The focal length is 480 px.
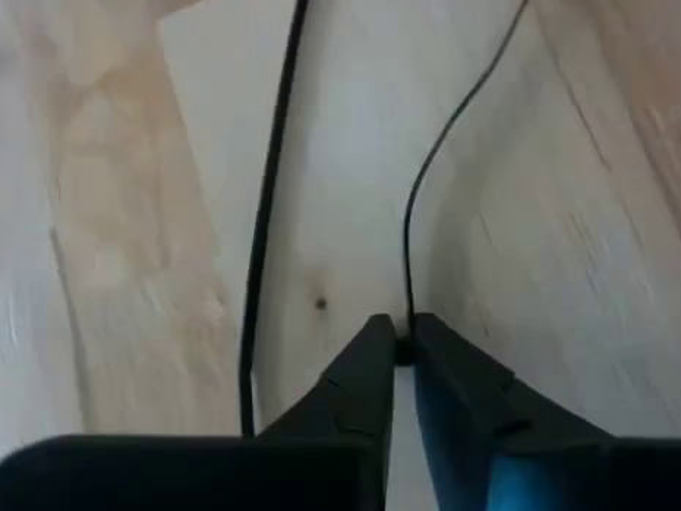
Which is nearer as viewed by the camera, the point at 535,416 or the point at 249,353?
the point at 535,416

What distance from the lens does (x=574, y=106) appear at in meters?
0.093

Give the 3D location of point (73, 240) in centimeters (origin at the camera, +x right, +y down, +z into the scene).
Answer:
(-6.1, -0.3, 11.1)

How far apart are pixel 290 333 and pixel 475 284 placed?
39mm

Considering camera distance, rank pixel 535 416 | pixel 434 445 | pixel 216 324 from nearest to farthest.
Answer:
pixel 535 416 → pixel 434 445 → pixel 216 324

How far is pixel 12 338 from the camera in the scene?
11.2cm

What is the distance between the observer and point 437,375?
0.078 m

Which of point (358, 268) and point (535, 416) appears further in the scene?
point (358, 268)

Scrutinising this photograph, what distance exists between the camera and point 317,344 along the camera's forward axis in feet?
0.325

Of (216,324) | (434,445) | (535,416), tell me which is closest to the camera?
(535,416)

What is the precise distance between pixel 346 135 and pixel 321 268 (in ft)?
0.094

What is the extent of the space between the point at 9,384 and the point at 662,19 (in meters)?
0.162

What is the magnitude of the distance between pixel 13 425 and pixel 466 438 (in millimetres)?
104

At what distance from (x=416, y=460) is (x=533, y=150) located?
6.7 centimetres

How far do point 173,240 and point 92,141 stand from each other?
0.104 feet

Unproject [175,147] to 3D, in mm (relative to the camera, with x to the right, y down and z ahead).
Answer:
(-37, -24, 108)

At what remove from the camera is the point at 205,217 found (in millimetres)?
105

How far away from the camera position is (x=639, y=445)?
33 mm

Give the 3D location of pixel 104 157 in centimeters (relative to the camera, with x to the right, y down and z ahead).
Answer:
(-5.4, -2.3, 11.1)

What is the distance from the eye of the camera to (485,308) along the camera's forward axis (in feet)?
0.307

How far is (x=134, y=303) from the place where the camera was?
10.7 centimetres

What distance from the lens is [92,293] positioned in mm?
109

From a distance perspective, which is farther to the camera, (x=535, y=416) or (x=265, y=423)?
(x=265, y=423)
